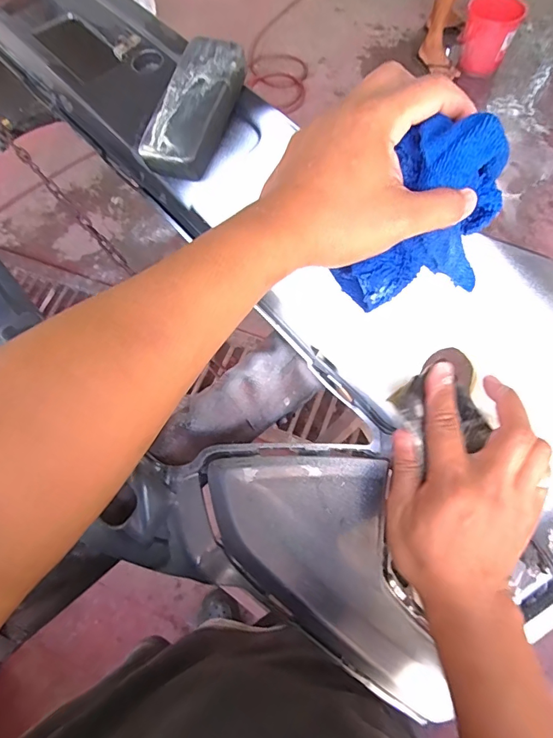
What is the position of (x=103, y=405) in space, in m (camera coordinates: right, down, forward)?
(-0.080, 0.017, 0.200)

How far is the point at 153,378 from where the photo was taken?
8.60 inches

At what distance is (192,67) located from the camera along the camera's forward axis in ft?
1.078

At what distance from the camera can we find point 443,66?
2.210m

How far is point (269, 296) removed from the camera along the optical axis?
1.064 ft

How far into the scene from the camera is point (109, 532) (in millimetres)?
305

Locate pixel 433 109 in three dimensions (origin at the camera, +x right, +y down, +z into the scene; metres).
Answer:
(0.094, -0.157, 0.260)

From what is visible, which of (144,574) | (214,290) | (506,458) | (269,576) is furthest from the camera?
(144,574)

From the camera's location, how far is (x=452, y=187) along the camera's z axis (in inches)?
10.38

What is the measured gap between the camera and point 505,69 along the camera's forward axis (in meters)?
2.184

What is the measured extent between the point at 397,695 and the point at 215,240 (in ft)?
1.331

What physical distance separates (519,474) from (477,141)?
21.3 cm

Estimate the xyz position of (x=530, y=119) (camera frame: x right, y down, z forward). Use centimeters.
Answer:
(125.0, -122.6, 212.4)

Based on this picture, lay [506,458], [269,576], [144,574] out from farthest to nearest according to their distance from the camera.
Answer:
[144,574], [269,576], [506,458]

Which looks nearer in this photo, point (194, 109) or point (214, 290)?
point (214, 290)

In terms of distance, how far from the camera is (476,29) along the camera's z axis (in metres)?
2.114

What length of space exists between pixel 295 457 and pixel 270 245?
0.158 meters

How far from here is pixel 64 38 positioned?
1.354 feet

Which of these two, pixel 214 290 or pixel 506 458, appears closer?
pixel 214 290

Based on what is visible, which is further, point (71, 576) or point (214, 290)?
point (71, 576)

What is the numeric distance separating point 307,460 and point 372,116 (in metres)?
0.230

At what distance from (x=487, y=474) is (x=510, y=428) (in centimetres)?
3.4

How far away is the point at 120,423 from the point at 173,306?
64mm
